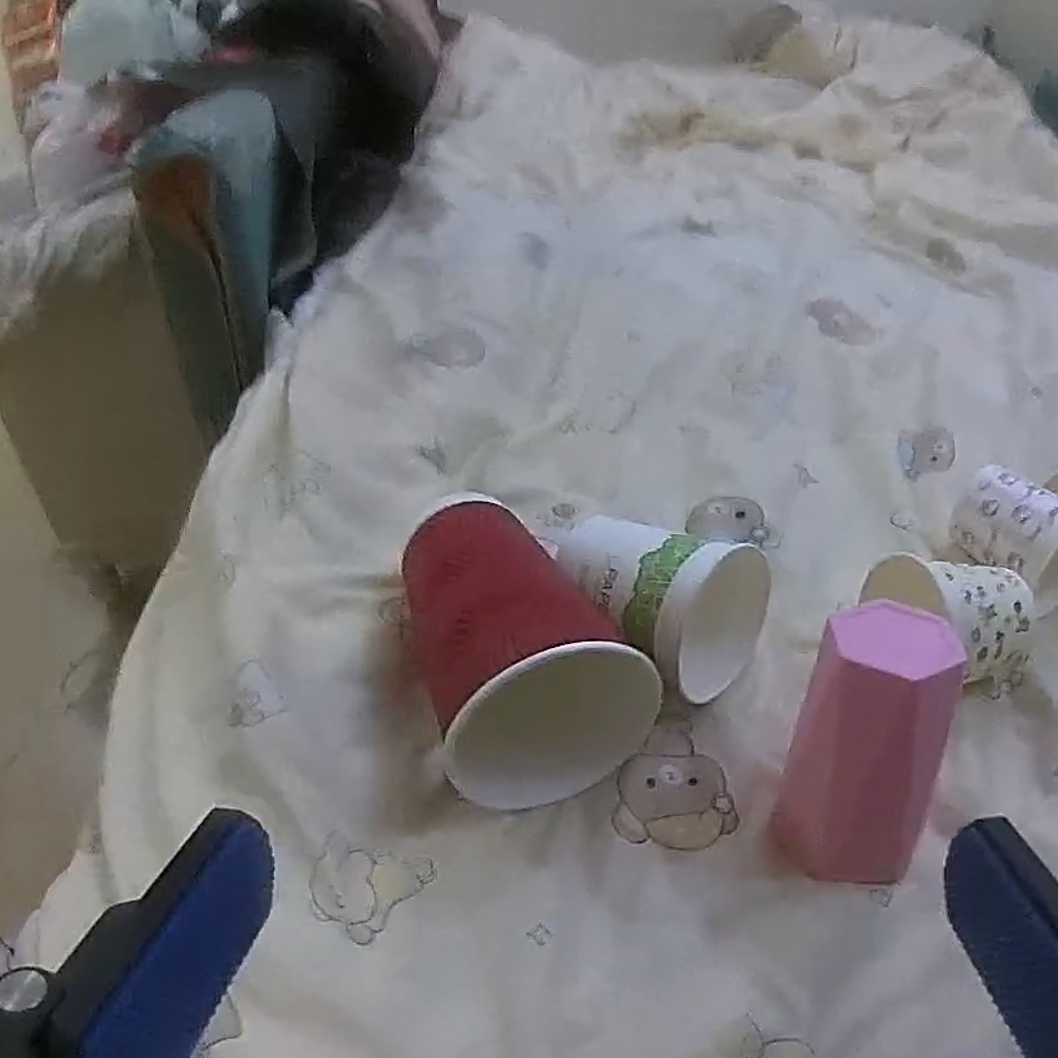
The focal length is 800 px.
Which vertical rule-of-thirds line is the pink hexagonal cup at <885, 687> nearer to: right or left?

Right

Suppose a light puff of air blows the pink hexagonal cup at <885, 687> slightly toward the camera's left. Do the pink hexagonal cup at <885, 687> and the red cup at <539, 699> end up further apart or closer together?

Closer together

